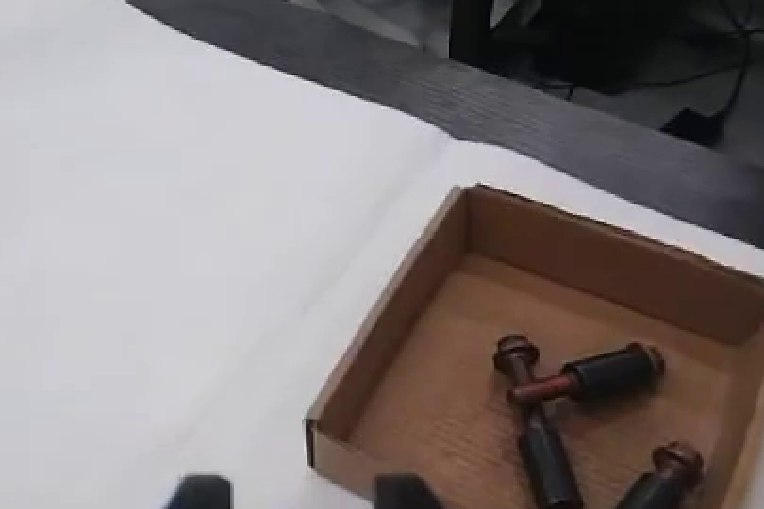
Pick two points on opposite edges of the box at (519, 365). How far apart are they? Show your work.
Physical span ≈ 15.7 cm
Edge pixels: (381, 296), (749, 480)
Apparent span = sqrt((749 - 381)^2 + (480 - 296)^2) = 411 px
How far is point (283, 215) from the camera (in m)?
0.49
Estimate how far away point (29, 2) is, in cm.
62.2
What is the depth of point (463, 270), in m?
0.46
